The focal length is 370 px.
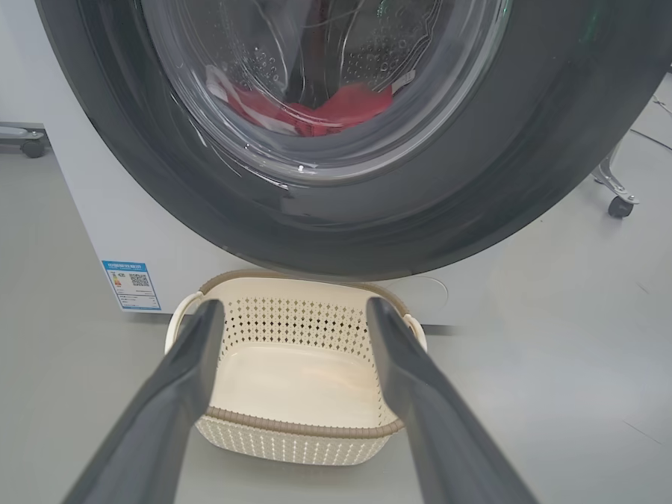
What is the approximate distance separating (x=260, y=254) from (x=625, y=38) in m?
0.323

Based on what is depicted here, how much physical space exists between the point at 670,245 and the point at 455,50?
3.033 ft

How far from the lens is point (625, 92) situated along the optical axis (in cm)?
24.5

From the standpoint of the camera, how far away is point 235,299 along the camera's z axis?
0.510m

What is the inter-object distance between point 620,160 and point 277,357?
1389 mm

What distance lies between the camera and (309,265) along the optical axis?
0.382 metres

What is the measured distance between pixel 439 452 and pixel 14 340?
69.6 cm

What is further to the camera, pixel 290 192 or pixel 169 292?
pixel 169 292

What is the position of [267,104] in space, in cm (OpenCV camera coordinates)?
(-8.2, -18.1, 44.8)

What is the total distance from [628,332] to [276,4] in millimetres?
792

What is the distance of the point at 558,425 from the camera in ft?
1.788

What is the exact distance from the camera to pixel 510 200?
30.8cm

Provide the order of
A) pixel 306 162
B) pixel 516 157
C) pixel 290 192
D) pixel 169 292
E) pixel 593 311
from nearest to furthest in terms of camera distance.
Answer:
pixel 516 157 → pixel 290 192 → pixel 306 162 → pixel 169 292 → pixel 593 311

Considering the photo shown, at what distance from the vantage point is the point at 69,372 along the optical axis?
48.9 centimetres

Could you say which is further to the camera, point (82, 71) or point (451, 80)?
point (451, 80)

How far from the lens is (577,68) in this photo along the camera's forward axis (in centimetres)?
25.4

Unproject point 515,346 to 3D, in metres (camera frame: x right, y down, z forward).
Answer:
(0.305, 0.161, 0.652)

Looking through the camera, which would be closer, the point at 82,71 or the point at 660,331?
the point at 82,71

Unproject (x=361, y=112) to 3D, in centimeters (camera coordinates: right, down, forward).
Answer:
(3.0, -16.2, 43.8)

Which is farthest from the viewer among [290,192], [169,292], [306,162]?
[169,292]

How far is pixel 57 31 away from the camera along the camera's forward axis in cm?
30.6

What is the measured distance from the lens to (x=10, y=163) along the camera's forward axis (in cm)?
89.7

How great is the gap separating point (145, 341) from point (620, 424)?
726mm
